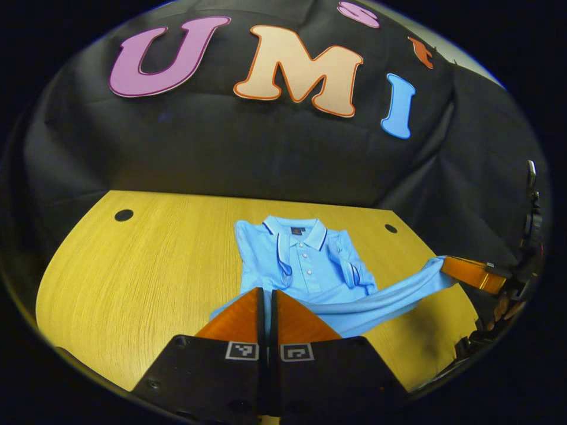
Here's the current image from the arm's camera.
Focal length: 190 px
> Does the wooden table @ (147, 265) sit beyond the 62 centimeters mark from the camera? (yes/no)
no
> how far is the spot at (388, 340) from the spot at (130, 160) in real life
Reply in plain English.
Close to 73.4 centimeters.
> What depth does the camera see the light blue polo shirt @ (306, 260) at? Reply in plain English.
The light blue polo shirt @ (306, 260) sits about 36.9 centimeters away.
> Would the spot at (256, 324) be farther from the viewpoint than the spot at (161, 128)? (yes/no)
no
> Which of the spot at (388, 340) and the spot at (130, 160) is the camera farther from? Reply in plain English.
My answer is the spot at (130, 160).
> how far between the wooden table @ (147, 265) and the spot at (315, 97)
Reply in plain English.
~55.8 centimeters
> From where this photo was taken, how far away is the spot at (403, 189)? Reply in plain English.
That's 66.4 centimeters.
